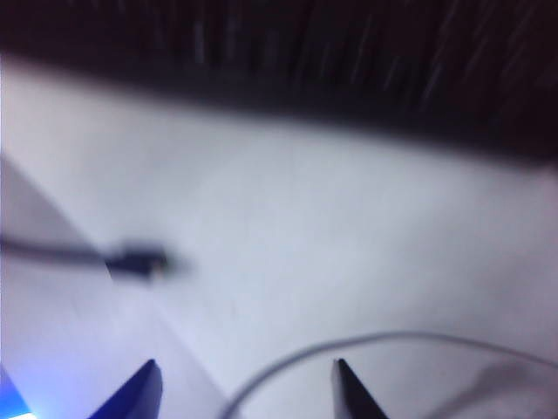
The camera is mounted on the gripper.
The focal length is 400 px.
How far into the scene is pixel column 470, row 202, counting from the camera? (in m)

0.226 m.

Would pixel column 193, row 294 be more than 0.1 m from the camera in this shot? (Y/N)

Y

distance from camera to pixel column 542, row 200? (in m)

Pixel column 542, row 200 sits about 0.222 m away.

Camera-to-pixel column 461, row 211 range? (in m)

Pixel column 461, row 211 sits about 0.226 m away.

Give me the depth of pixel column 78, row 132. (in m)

Somewhere near 0.246 m.

